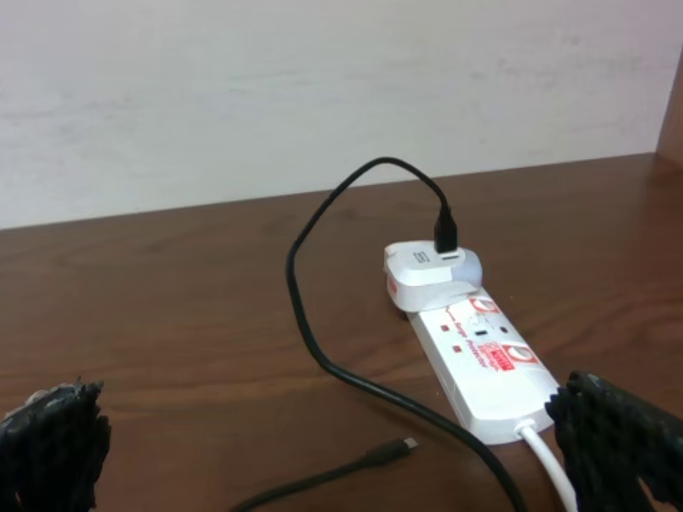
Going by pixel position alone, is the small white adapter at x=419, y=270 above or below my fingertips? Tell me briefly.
In the image, the small white adapter at x=419, y=270 is above the fingertips.

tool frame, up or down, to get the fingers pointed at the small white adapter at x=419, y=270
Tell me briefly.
Move the gripper down.

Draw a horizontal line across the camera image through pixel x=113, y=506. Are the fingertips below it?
No.

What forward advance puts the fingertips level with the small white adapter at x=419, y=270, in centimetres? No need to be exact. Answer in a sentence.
The approach-axis offset between the TCP and the small white adapter at x=419, y=270 is 24 centimetres.

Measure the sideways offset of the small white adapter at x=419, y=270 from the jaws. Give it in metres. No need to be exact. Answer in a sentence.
In the left-right direction, the small white adapter at x=419, y=270 is displaced from the claw by 0.08 metres right.

